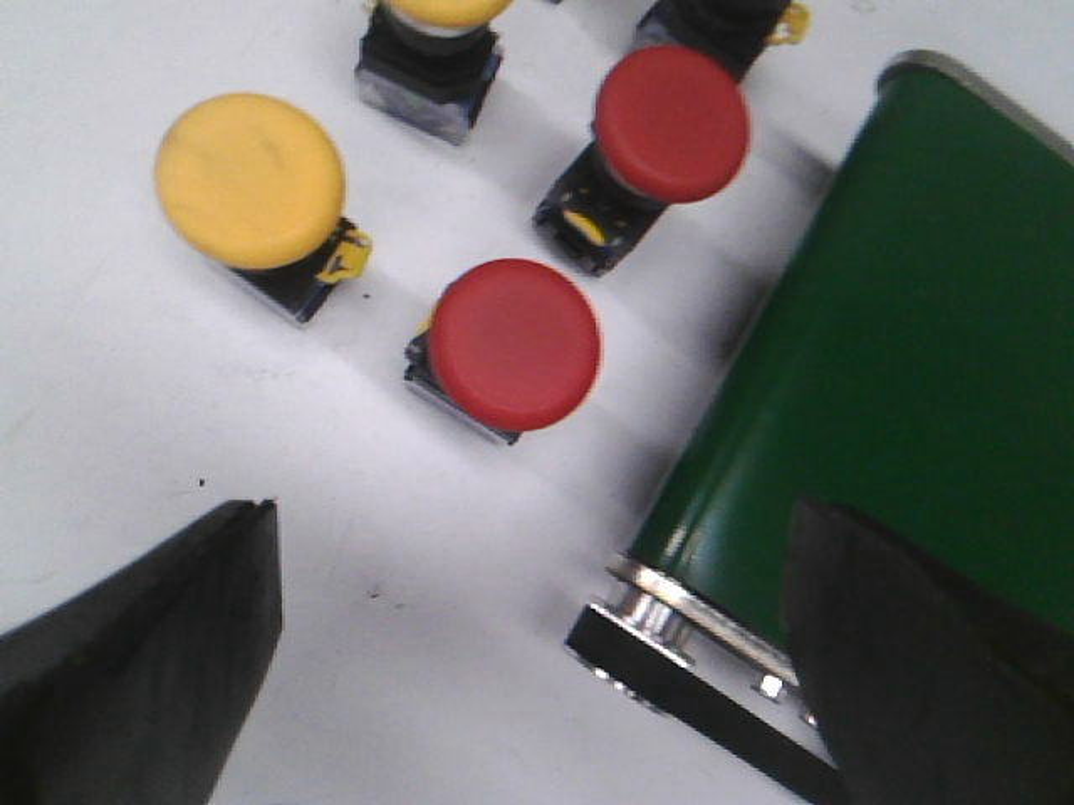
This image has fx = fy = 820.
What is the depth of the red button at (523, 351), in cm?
18.0
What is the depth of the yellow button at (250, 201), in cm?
17.8
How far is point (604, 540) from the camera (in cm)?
25.2
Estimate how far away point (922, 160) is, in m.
0.212
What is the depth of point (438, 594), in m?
0.240
